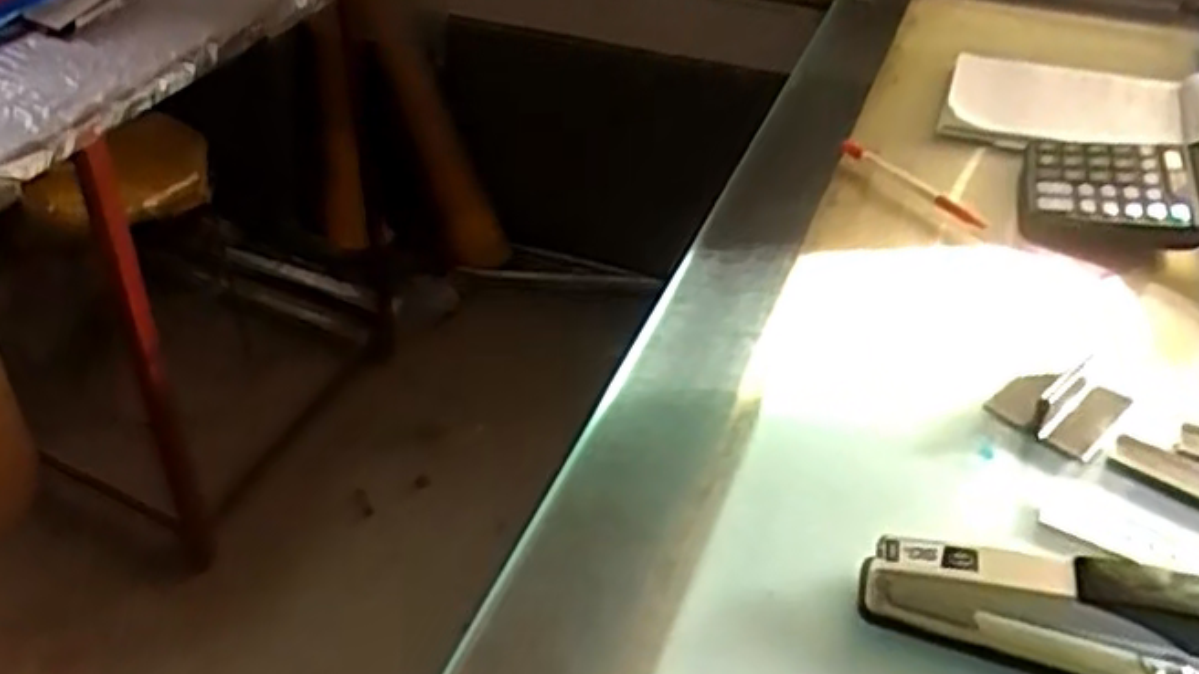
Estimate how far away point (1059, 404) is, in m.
0.579
